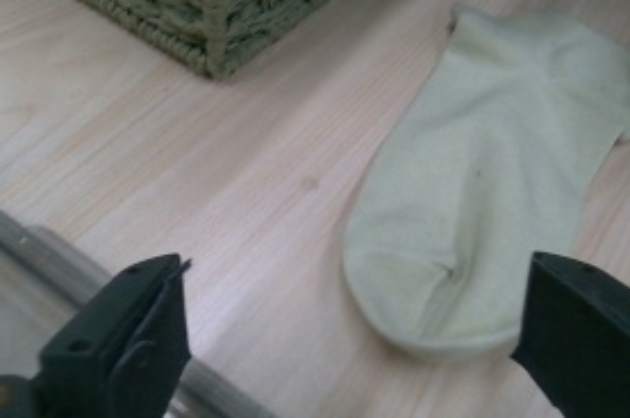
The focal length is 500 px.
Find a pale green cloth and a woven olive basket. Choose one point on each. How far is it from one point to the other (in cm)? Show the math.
Pale green cloth: pixel (535, 94), depth ≈ 20.8 cm
Woven olive basket: pixel (212, 19), depth ≈ 15.6 cm
Offset in the image plane ≈ 12.7 cm
Depth offset = 20.8 − 15.6 = 5.2 cm
Distance = √(offset in the image plane² + depth offset²) = √(12.7² + 5.2²) = 13.7 cm
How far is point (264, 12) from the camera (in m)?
0.18
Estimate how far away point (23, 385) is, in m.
0.06
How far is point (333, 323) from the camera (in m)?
0.14
